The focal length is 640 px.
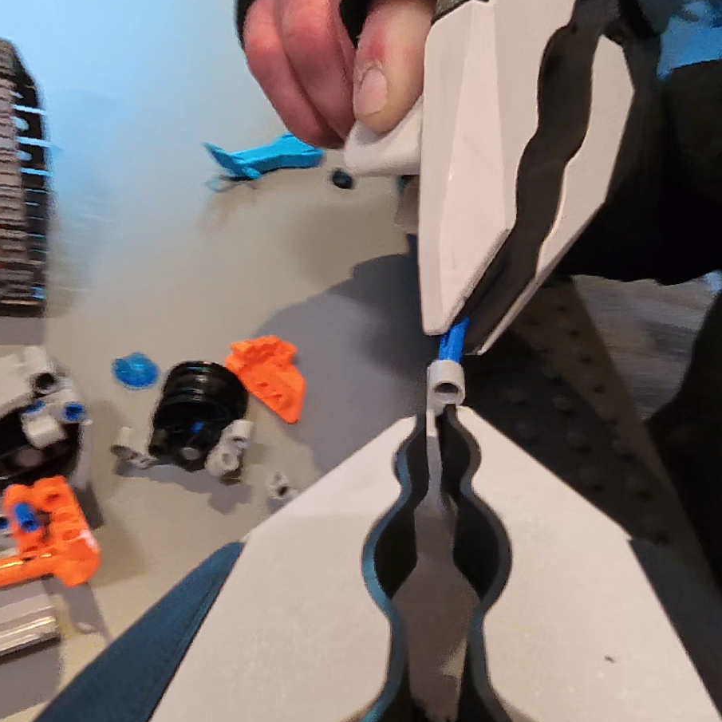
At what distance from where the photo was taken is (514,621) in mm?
74

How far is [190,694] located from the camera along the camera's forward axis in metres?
0.069

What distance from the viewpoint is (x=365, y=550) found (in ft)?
0.292

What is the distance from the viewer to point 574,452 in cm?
26.1

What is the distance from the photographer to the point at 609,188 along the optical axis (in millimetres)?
175

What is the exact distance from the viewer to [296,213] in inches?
15.50
